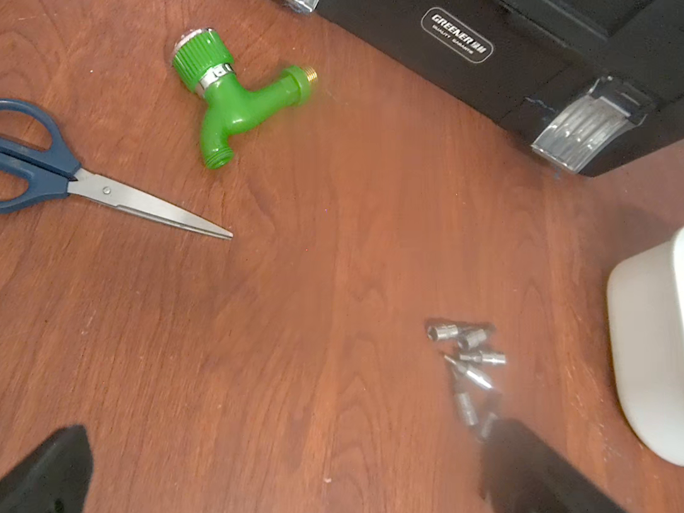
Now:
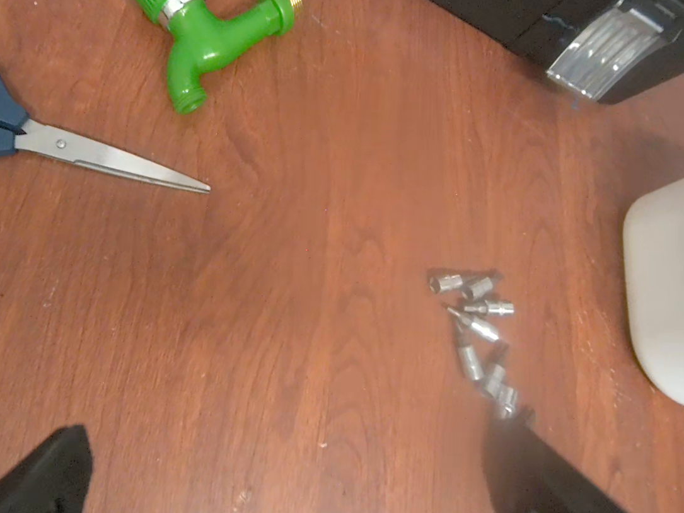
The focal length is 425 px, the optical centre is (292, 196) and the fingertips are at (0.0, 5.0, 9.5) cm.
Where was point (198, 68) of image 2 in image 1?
[227, 130]
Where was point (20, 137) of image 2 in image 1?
[72, 183]
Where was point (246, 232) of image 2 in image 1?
[262, 276]
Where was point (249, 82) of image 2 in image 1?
[270, 144]
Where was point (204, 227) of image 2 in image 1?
[226, 269]
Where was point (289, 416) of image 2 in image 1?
[296, 450]
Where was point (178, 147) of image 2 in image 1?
[206, 197]
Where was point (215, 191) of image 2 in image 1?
[236, 237]
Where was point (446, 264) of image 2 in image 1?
[442, 315]
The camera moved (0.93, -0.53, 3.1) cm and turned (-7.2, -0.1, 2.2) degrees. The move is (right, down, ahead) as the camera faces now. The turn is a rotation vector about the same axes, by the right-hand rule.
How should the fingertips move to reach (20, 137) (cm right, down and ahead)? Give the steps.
Same point in image 1: (72, 183)
Lens distortion: small
Corrected for the turn = (72, 183) rotated by (7.2, 0.1, -2.2) degrees = (69, 138)
Parallax in x = 69 - 20 = 49 px
Pixels from centre = 69 - 292 = -223 px
Depth = (focal length · move right - pixels from centre · move ahead) / parallax = (425 · 0.93 - (-223) · 3.1) / 49 = (395.25 - (-691.3)) / 49 = 1086.55 / 49 = 22.2 cm
Right of the camera ≈ -14.2 cm
Down from the camera ≈ -2.9 cm
From the fingertips = (right, down, depth) - fingertips = (-14.2, -2.9, 22.2) - (0.0, 5.0, 9.5) = (-14.2, -7.9, 12.7) cm
If I closed now, would that point be between the fingertips? no
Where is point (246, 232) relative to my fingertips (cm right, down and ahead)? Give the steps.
Same point in image 1: (262, 276)
Lens distortion: small
Corrected for the turn = (262, 276) rotated by (7.2, 0.1, -2.2) degrees = (265, 223)
Parallax in x = 265 - 246 = 19 px
Pixels from centre = 265 - 292 = -27 px
Depth = (focal length · move right - pixels from centre · move ahead) / parallax = (425 · 0.93 - (-27) · 3.1) / 19 = (395.25 - (-83.7)) / 19 = 478.95 / 19 = 25.2 cm
Right of the camera = (x - centre x) · depth / focal length = (246 - 292) · 25.2 / 425 = -2.7 cm
Down from the camera = (y - centre y) · depth / focal length = (232 - 196) · 25.2 / 425 = 2.1 cm
From the fingertips = (right, down, depth) - fingertips = (-2.7, 2.1, 25.2) - (0.0, 5.0, 9.5) = (-2.7, -2.9, 15.7) cm
If I closed now, would that point be between the fingertips? no
